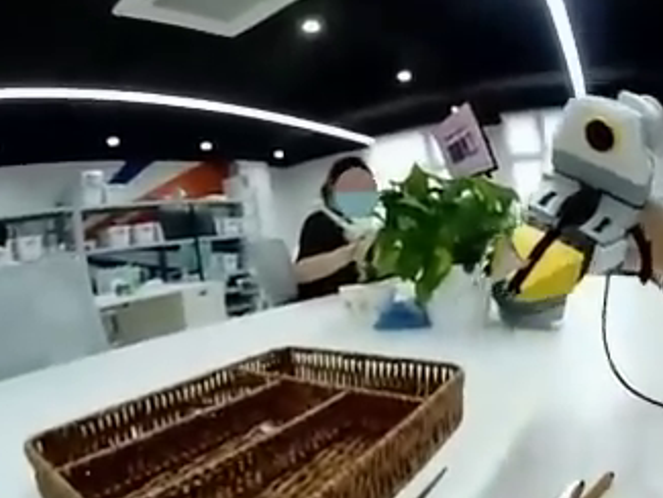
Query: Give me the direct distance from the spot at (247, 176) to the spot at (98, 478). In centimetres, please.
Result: 583 cm
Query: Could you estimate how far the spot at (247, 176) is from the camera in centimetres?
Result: 587 cm
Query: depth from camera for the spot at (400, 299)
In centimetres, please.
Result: 93 cm
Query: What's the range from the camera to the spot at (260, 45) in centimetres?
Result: 329 cm
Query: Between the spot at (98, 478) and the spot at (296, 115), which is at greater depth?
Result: the spot at (296, 115)
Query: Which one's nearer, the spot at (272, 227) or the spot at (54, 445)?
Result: the spot at (54, 445)
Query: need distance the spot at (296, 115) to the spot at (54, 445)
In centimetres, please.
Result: 499 cm
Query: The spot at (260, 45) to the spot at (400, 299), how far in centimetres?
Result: 305 cm
